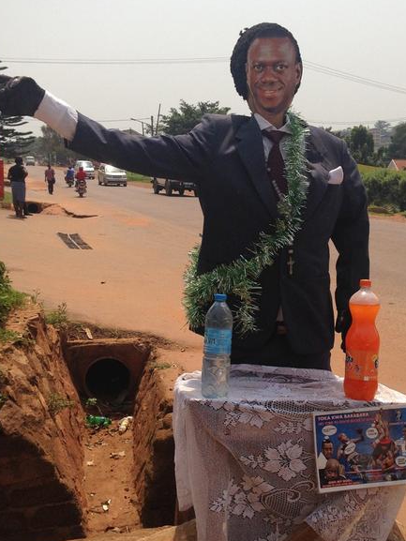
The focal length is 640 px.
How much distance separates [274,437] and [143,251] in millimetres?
9562

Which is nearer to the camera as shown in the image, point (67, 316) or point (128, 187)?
point (67, 316)

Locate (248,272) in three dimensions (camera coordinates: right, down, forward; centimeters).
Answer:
(18, 1, 248)

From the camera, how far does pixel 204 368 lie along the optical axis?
2382 mm

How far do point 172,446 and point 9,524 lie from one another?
0.99m

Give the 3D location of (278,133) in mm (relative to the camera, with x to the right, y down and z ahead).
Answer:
(314, -565, 2633)

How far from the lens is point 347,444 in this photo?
2.31 meters

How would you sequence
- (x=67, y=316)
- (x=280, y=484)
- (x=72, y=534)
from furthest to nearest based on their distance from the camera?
1. (x=67, y=316)
2. (x=72, y=534)
3. (x=280, y=484)

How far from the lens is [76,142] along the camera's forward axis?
2.38 m

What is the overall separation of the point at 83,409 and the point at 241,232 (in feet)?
11.0

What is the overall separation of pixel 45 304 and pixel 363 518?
4.92 metres

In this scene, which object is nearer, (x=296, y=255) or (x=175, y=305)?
(x=296, y=255)

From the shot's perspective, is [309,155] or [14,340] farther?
[14,340]

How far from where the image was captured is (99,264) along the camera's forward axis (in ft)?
32.3

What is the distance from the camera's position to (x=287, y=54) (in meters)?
2.58

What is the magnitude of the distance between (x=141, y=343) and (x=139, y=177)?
45.5 metres

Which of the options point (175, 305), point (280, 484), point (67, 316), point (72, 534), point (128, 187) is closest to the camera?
point (280, 484)

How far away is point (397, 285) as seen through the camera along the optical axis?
31.5 ft

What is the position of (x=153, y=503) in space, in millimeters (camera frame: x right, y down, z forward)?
(-295, 1385, 3801)

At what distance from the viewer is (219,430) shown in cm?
231

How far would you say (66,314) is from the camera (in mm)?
6118

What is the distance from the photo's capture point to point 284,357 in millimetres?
2637

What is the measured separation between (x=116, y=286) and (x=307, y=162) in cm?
589
